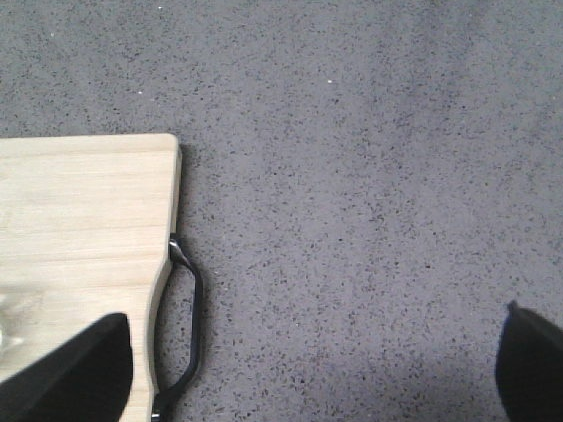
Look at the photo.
Prompt: Hey, can you tell me whether the gripper is to the left of the wooden cutting board at (87, 202)?
Response: nope

Prompt: In the picture, do the jaws of the gripper sit to the left or to the right of the black handle at (167, 397)?
Response: right

Prompt: Can you tell me whether the gripper should move up or down in the image to get closer to the black handle at (167, 397)?
Response: down

